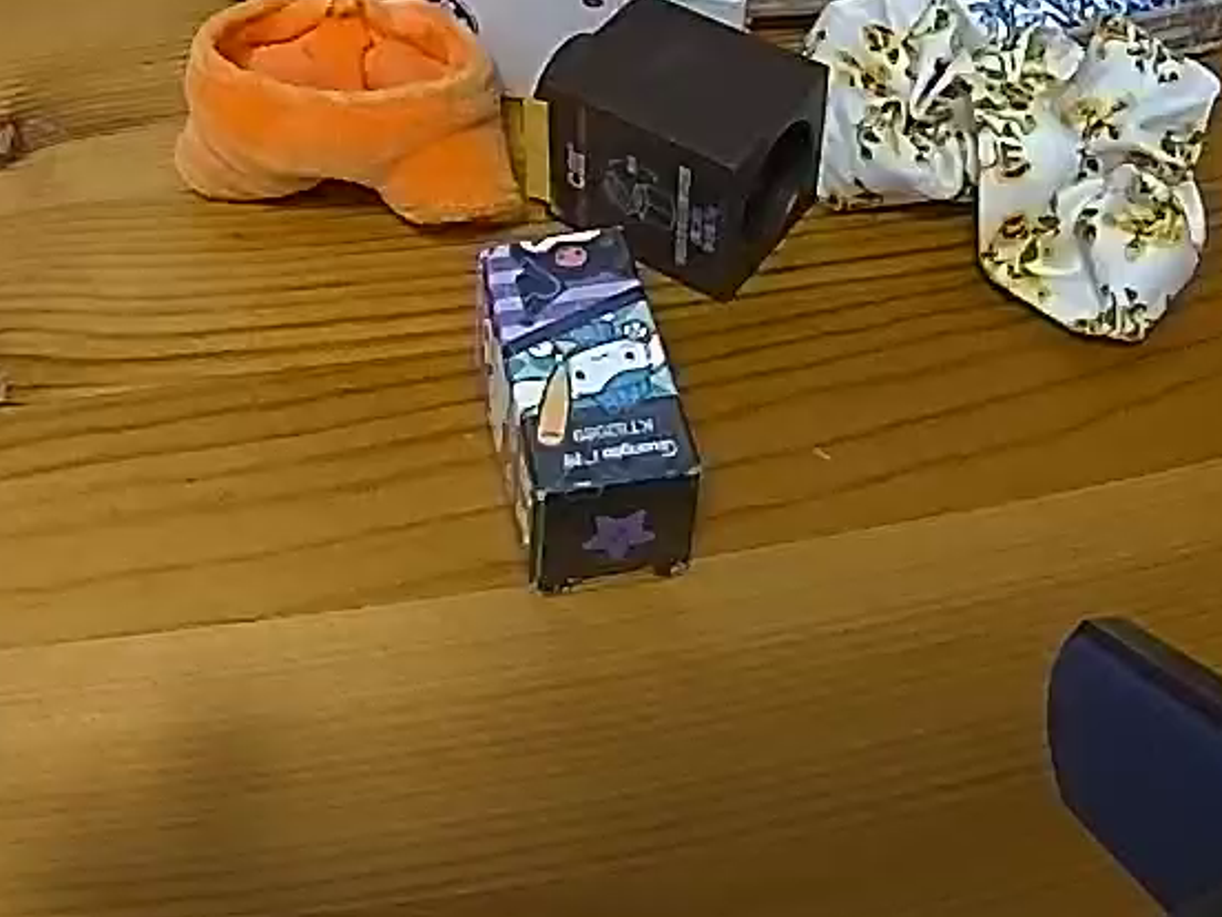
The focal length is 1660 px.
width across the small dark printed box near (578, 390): 2.8 centimetres
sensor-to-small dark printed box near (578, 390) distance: 23.8 centimetres
